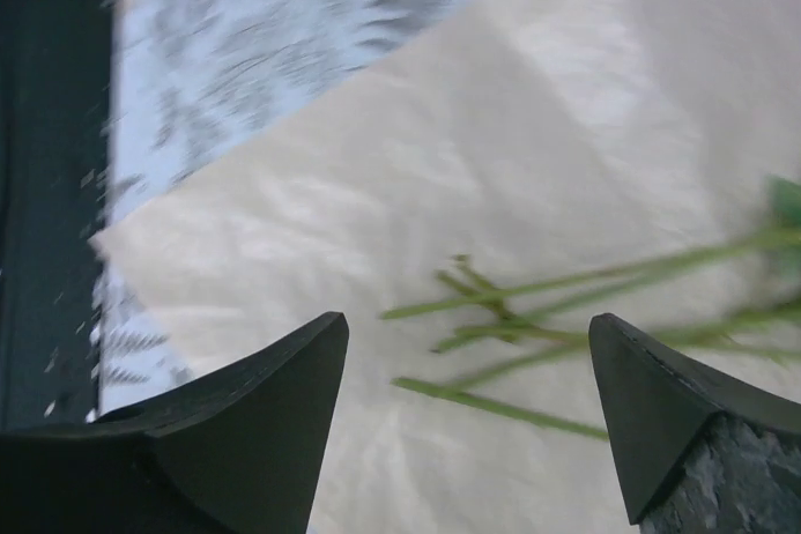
Measured against the claw, the paper at (562, 140) lies right.
The paper at (562, 140) sits 324 mm from the camera.
